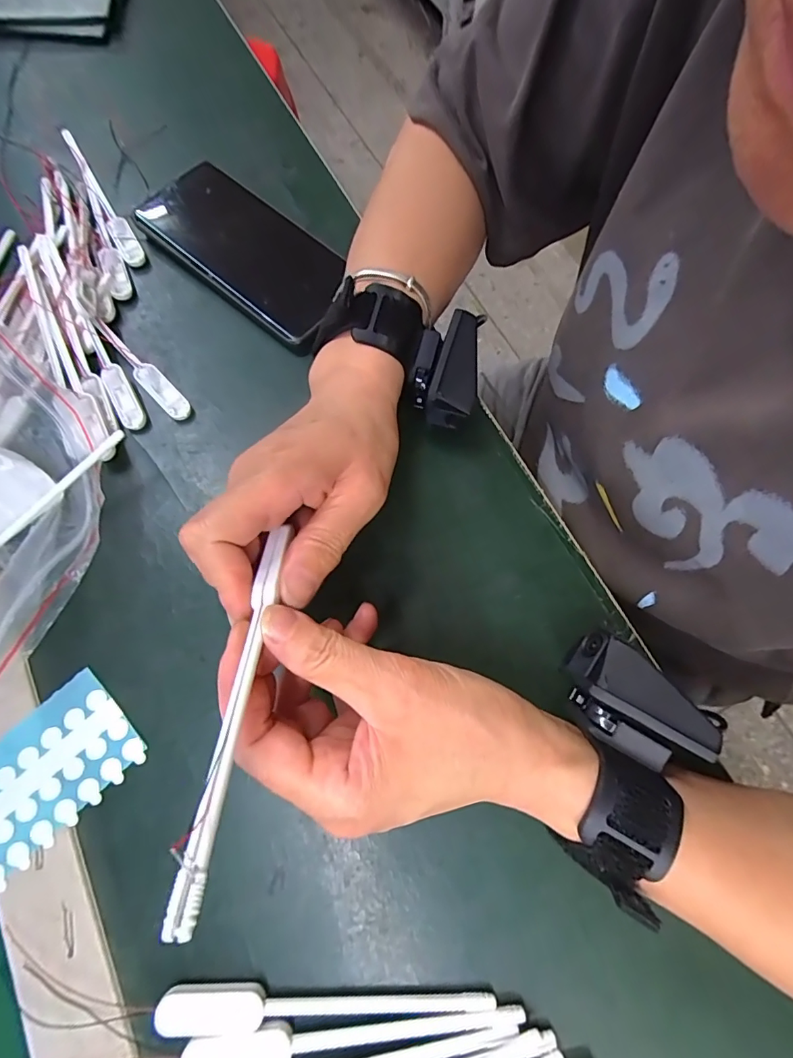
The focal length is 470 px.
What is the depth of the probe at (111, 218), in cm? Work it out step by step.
Edge pixels: (61, 130), (142, 267)
True size across the line of sight: about 11.8 cm
Size in the image = sqrt((142 - 61)^2 + (267 - 130)^2) = 159 px
Distance = focal length * true size / size in the image = 470 * 11.8 / 159 = 34.9 cm
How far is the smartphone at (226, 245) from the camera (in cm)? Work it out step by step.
Edge pixels: (136, 208), (312, 343)
True size across the line of sight: about 15.4 cm
Size in the image = sqrt((312 - 136)^2 + (343 - 208)^2) = 222 px
Distance = focal length * true size / size in the image = 470 * 15.4 / 222 = 32.6 cm
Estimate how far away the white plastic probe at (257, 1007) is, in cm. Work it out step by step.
Edge pixels: (154, 1012), (496, 997)
True size across the line of sight: about 14.9 cm
Size in the image = sqrt((496 - 154)^2 + (1012 - 997)^2) = 342 px
Distance = focal length * true size / size in the image = 470 * 14.9 / 342 = 20.5 cm
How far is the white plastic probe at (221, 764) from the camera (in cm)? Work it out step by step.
Edge pixels: (274, 529), (171, 944)
True size across the line of sight: about 15.0 cm
Size in the image = sqrt((274 - 171)^2 + (944 - 529)^2) = 428 px
Distance = focal length * true size / size in the image = 470 * 15.0 / 428 = 16.5 cm
